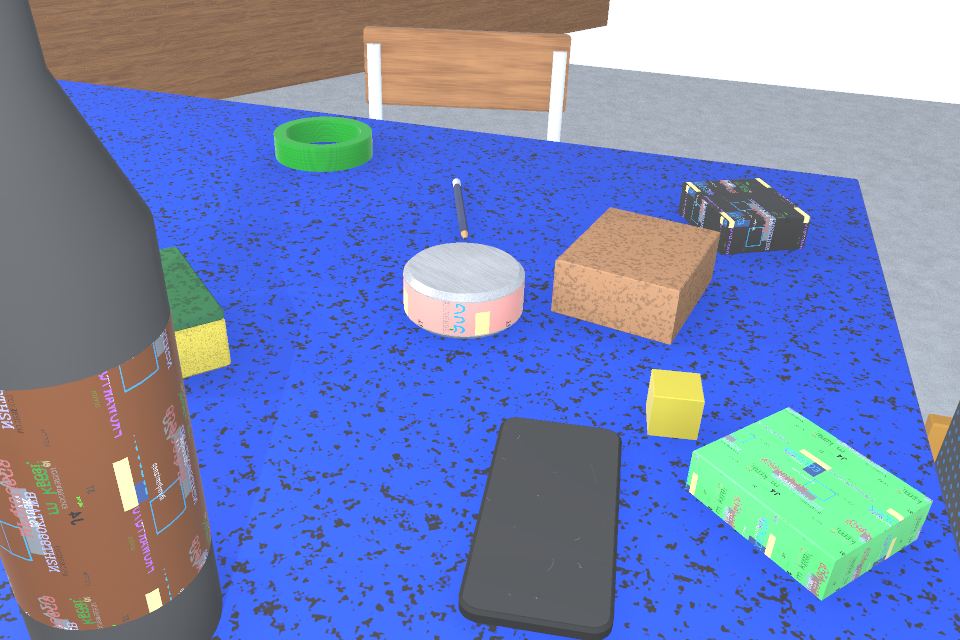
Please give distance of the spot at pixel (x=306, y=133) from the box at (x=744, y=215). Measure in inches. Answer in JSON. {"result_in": 18.0}
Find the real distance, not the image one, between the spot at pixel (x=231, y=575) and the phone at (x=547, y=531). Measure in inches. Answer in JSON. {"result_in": 5.9}
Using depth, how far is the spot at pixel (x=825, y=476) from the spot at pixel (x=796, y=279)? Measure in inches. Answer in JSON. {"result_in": 10.8}
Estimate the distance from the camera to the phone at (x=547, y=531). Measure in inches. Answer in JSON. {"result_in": 16.2}
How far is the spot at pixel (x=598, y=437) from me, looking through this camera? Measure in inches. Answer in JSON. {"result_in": 18.7}
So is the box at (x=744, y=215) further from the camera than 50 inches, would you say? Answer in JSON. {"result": false}
